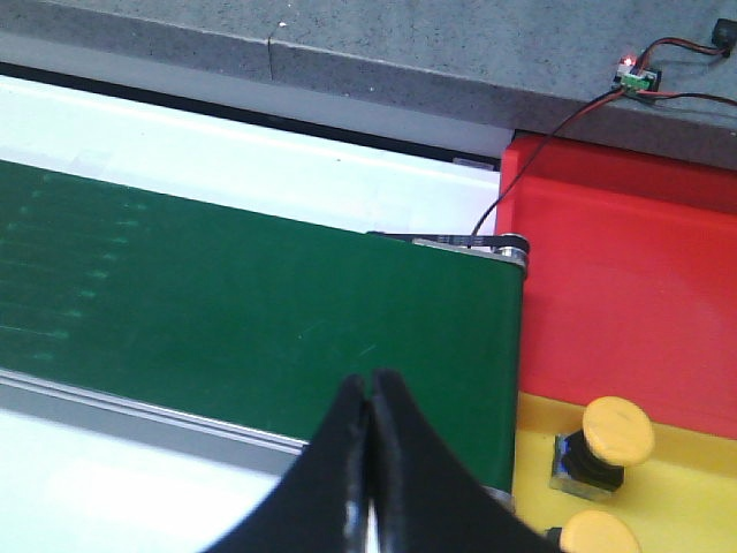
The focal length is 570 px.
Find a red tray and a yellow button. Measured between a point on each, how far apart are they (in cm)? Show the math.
Red tray: pixel (630, 310), depth ≈ 44.5 cm
Yellow button: pixel (617, 429), depth ≈ 30.8 cm
Offset across the image ≈ 8.8 cm
Depth offset = 44.5 - 30.8 = 13.7 cm
Total distance = sqrt(offset across the image^2 + depth offset^2) = sqrt(8.8^2 + 13.7^2) = 16.3 cm
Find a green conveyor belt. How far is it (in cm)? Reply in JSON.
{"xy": [209, 310], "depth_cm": 34.6}
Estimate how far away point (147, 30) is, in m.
0.490
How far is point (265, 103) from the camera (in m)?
0.542
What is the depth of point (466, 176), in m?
0.527
